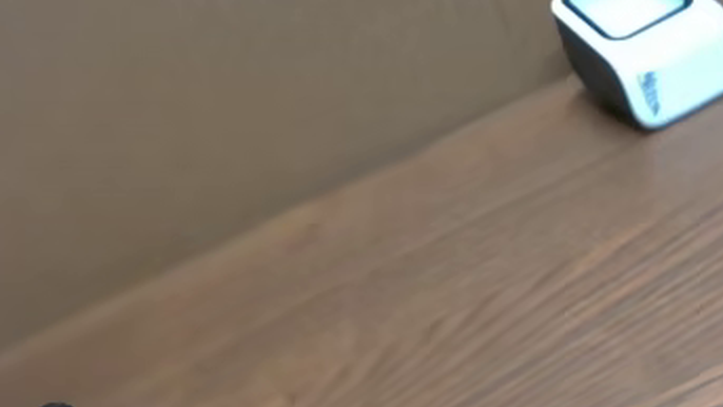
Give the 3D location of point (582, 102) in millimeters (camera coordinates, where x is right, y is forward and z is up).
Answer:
(186, 557, 85)

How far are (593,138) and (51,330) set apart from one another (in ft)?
1.691

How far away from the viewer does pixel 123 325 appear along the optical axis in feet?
1.973

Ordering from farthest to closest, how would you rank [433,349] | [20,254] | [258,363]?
[20,254] → [258,363] → [433,349]

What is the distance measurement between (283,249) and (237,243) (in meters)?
0.071

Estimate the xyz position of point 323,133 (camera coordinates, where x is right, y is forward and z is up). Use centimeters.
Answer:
(-3.3, 63.8, 6.4)

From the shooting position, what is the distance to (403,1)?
0.591m

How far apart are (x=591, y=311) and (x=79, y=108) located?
473 mm

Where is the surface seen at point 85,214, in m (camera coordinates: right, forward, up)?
(-0.252, 0.660, -0.010)

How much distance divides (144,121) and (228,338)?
0.231 meters

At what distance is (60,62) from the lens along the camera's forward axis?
0.602 m

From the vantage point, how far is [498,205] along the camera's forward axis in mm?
483

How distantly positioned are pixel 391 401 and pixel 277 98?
0.337 metres

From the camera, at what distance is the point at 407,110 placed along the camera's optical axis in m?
0.631

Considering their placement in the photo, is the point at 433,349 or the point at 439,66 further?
the point at 439,66

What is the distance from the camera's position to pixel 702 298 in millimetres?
320

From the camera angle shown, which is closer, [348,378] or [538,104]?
[348,378]

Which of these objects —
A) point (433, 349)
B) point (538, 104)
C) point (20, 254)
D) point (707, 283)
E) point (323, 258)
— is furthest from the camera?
point (20, 254)

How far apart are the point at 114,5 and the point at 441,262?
1.147 feet

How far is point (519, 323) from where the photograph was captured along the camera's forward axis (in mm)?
368

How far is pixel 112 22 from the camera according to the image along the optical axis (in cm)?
59.0

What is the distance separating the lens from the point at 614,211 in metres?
0.412

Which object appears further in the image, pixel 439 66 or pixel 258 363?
pixel 439 66
